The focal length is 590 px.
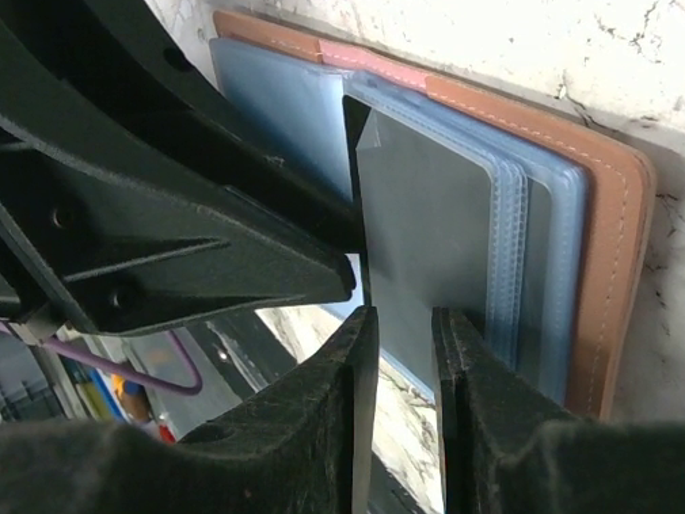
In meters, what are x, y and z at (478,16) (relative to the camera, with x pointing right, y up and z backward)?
(0.027, 0.049, -0.115)

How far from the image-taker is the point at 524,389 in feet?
0.288

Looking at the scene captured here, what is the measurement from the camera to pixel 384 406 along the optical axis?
235mm

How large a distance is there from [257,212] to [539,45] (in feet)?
0.286

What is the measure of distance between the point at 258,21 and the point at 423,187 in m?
0.085

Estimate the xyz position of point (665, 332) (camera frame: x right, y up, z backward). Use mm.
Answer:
(63, -15, -107)

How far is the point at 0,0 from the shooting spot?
0.166 meters

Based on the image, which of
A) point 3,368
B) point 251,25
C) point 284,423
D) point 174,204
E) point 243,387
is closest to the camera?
point 284,423

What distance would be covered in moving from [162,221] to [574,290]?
0.112 m

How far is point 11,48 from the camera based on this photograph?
152 mm

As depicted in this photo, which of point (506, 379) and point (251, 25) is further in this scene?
point (251, 25)

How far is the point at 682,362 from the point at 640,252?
2.6cm

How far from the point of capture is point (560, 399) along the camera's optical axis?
0.125 metres

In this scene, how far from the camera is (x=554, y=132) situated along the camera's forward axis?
4.06 inches

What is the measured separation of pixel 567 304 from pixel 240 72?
132 millimetres

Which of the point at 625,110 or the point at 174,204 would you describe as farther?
the point at 174,204

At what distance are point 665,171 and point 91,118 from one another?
13.5 centimetres

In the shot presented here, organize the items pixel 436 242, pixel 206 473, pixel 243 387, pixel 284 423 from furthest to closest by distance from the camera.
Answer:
pixel 243 387 → pixel 436 242 → pixel 284 423 → pixel 206 473

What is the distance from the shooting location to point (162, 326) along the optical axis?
188mm

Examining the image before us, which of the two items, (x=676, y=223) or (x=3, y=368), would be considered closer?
(x=676, y=223)

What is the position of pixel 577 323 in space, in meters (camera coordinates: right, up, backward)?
(0.048, -0.014, -0.114)

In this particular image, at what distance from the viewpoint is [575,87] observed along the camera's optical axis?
0.103m

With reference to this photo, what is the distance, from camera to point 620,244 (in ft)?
0.324
